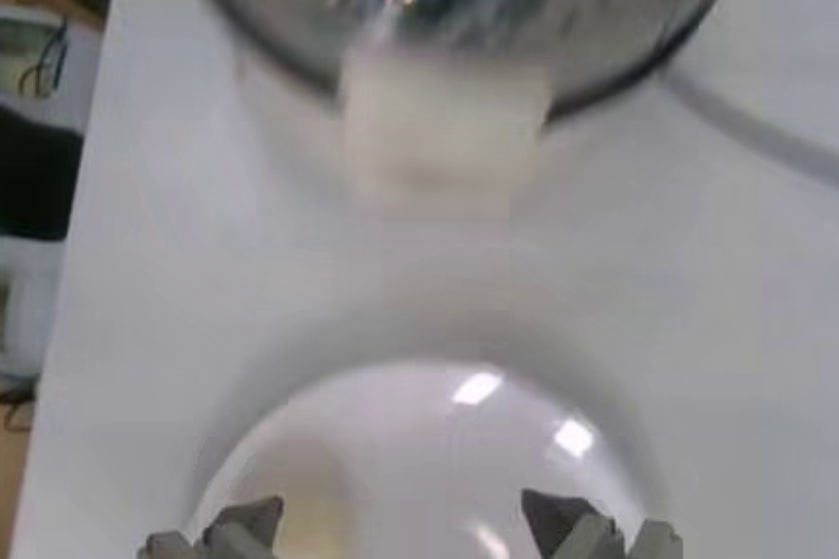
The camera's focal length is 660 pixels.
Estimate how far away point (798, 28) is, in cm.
49.5
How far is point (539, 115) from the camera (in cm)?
27.0
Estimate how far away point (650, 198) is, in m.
0.48
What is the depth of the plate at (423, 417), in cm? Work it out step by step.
Actual size ≈ 26.0 cm
Edge pixels: (224, 466), (617, 459)
Size in pixels = √((617 - 224)² + (466 - 459)²) = 393 px
Depth = focal length × actual size / size in pixels = 660 × 26.0 / 393 = 43.7 cm
